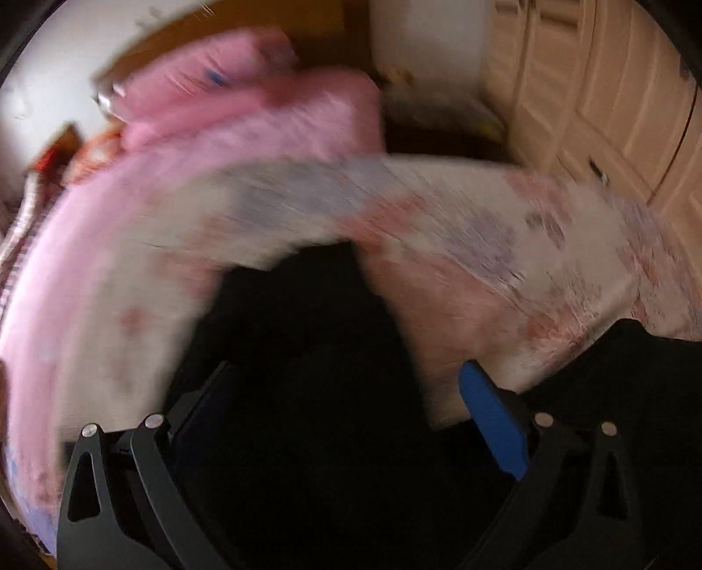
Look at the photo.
Of the spot at column 153, row 466 and the pants located at column 307, row 351, the camera is farther from the pants located at column 307, row 351.
The camera is separated from the spot at column 395, row 111 by 960 mm.
The distance between the lens and the spot at column 159, row 406 is 163 mm.
Looking through the camera, the spot at column 266, row 237 is about 244 mm away.
In this image, the depth of the spot at column 480, row 390 is roughly 94 mm.
Relative to the camera, the spot at column 229, row 295 sits at a depth of 206 mm.
